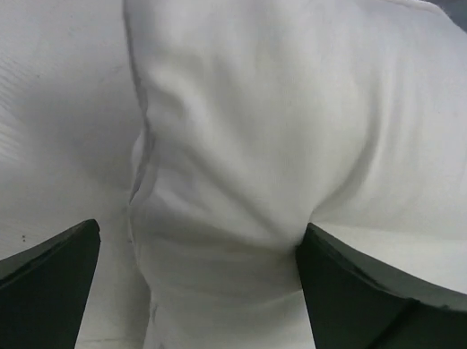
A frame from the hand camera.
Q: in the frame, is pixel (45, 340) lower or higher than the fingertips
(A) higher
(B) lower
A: B
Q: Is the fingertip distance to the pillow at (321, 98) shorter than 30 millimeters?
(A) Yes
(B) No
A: B
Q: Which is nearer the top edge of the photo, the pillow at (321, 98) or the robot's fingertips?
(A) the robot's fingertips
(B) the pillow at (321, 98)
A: B
